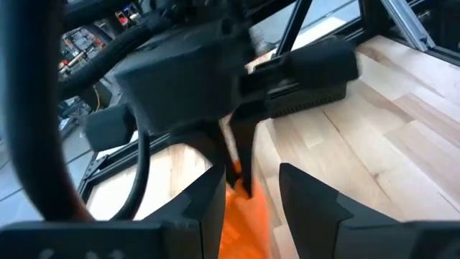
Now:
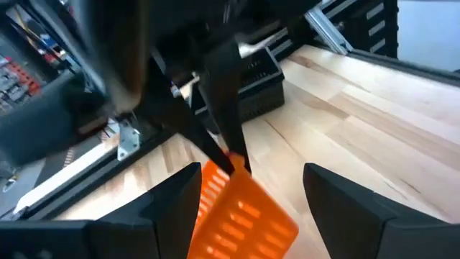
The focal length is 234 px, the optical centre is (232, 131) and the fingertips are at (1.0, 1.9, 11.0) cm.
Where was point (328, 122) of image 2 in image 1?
[389, 123]
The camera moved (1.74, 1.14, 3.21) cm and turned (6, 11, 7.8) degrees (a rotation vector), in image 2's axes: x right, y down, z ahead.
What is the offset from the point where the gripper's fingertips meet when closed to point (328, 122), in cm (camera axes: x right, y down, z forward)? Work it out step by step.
Same point in image 1: (389, 123)
Lens distortion: small
With the camera's turn undone = (389, 123) rotated by (-6, -11, -7.8) degrees = (330, 131)
Disparity in y = 131 − 122 = 9 px, too small to triangulate
Depth by eye ≈ 31.2 cm
Right of the camera = (x − centre x) × depth ÷ focal length = (328 − 232) × 31.2 ÷ 234 = 12.8 cm
Down from the camera = (y − centre y) × depth ÷ focal length = (122 − 131) × 31.2 ÷ 234 = -1.2 cm
Offset = (right, down, depth) − fingertips = (12.8, -1.2, 31.2) − (1.0, 1.9, 11.0) = (11.8, -3.1, 20.2) cm
Would closing now pinch that exact spot? no
